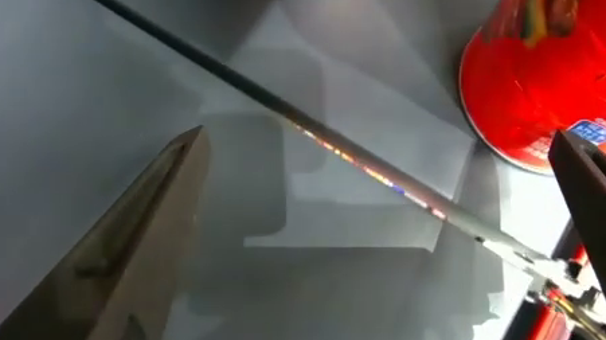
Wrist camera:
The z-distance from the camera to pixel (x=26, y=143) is 6.9 inches.
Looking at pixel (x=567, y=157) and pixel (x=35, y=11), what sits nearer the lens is pixel (x=567, y=157).
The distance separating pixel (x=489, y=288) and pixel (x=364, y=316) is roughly 1.7 inches.
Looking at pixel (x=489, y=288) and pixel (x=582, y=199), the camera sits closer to pixel (x=582, y=199).
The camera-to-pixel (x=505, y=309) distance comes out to 5.7 inches.
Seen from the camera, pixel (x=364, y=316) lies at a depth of 5.9 inches.
